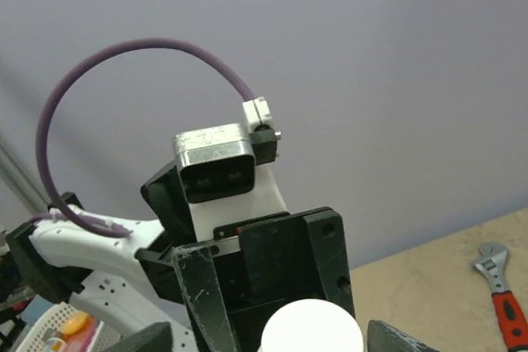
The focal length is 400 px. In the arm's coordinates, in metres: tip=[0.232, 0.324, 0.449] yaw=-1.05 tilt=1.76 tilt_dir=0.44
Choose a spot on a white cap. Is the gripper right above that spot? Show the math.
White cap: at (311, 336)
Spot straight below the gripper: (279, 336)
Error right in the picture ≈ 0.011 m
Error up in the picture ≈ -0.001 m
Picture right, in the arm's axes = (cos(yaw), sin(yaw)) = (cos(-1.05), sin(-1.05)) = (0.498, -0.867)
Picture up, in the arm's axes = (-sin(yaw), cos(yaw)) = (0.867, 0.498)
Move = error right * picture right + error up * picture up = 0.011 * (0.498, -0.867) + (-0.001) * (0.867, 0.498) = (0.005, -0.010) m
New position = tip + move = (0.232, 0.324) + (0.005, -0.010) = (0.237, 0.314) m
Distance to move = sqrt(0.005^2 + (-0.010)^2) = 0.011 m
Lined up (within 0.02 m)? 0.011 < 0.02, so yes
